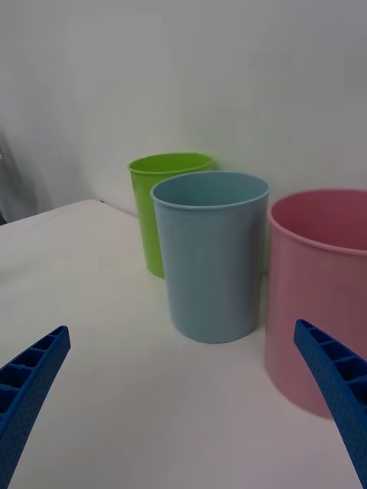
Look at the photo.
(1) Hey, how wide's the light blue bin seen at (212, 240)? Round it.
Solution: 14 centimetres
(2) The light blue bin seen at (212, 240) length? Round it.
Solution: 27 centimetres
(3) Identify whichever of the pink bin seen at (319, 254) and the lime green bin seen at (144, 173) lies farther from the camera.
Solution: the lime green bin
